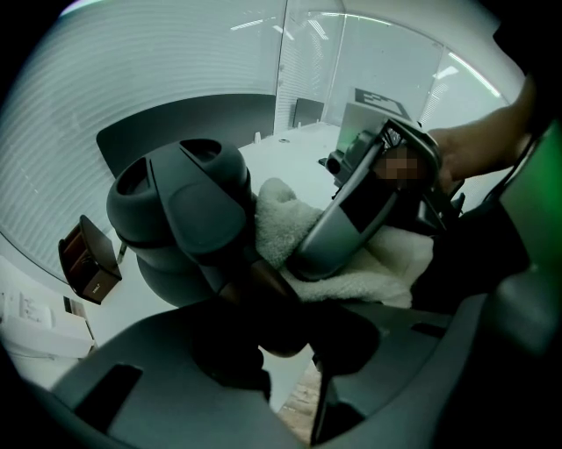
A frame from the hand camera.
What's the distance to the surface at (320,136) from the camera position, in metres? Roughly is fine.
I'd estimate 0.91 metres.
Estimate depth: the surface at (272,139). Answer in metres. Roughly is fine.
Around 0.71 metres.
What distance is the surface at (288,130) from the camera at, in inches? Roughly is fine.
36 inches, roughly.
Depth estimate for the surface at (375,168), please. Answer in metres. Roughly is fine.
0.09 metres.
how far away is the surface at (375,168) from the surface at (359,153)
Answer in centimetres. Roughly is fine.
It's about 3 centimetres.
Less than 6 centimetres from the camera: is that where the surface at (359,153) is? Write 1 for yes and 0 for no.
0
